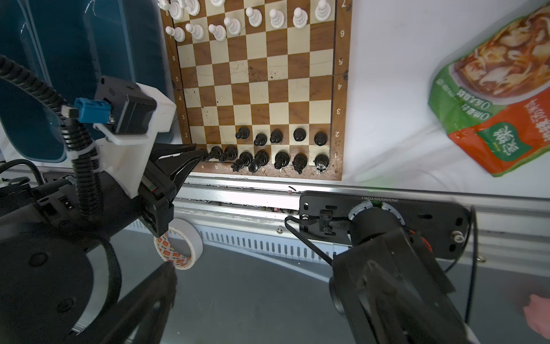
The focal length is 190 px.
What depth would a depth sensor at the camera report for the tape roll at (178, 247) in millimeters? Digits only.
396
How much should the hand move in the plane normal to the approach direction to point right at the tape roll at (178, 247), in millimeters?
182 to the left / 236 down
